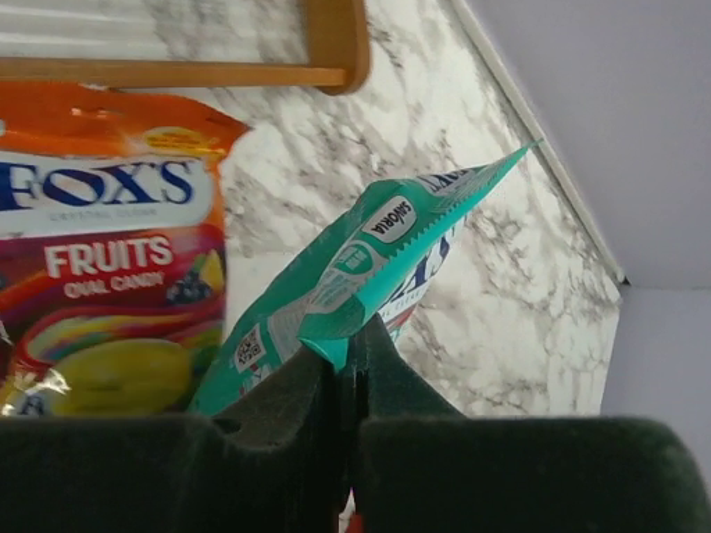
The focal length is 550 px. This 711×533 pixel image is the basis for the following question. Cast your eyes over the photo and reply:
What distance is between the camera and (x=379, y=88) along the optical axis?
356 mm

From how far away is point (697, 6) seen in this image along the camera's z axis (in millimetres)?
370

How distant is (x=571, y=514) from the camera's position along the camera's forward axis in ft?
0.101

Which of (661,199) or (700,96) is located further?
(661,199)

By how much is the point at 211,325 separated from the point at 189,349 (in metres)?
0.014

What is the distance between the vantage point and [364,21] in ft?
0.928

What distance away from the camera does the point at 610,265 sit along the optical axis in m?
0.703

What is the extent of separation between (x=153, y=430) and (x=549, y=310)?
57.1 centimetres

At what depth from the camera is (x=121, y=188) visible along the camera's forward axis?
0.209m

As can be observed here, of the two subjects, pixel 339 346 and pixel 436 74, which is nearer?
pixel 339 346

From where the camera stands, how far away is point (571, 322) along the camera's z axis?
0.608 meters

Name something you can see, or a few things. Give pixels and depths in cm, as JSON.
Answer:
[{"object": "teal packet", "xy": [358, 263], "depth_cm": 13.2}]

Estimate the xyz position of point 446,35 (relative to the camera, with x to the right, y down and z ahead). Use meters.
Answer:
(0.069, -0.176, 0.409)

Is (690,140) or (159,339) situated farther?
(690,140)

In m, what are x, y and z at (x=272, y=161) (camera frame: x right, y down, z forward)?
(-0.044, -0.057, 0.295)

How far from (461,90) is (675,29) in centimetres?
16.4

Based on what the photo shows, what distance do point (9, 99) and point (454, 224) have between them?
0.514 ft

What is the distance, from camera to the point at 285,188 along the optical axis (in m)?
0.302
